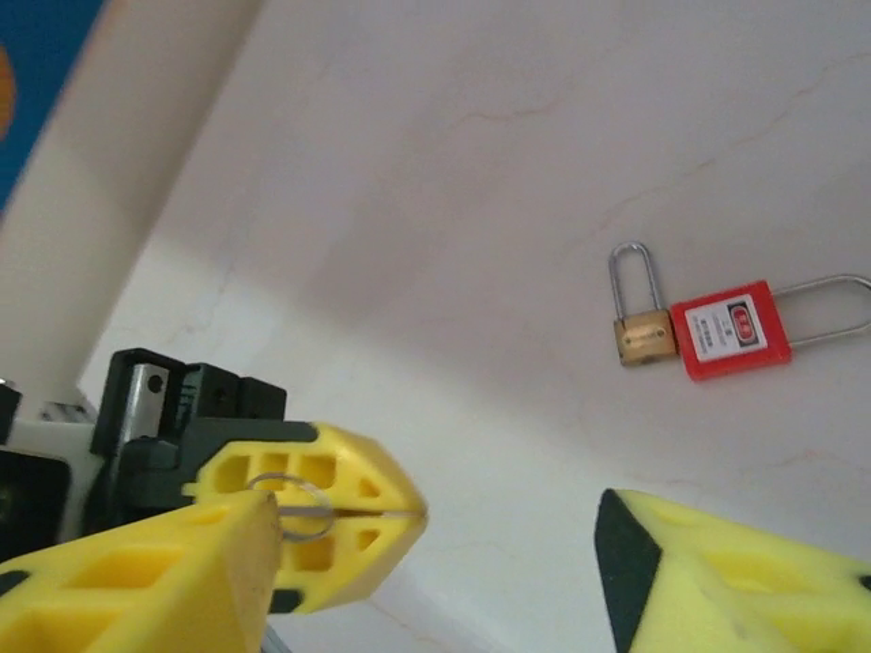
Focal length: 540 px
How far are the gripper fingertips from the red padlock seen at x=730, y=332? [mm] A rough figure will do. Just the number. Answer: 217
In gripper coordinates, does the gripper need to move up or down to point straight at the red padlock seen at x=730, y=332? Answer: down
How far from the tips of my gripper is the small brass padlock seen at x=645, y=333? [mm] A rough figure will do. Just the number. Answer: 224
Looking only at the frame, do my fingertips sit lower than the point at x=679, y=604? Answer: no
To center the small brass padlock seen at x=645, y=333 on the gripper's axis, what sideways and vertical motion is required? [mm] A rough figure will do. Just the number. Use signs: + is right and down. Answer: [111, 60]
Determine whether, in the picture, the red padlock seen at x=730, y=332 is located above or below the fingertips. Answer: above
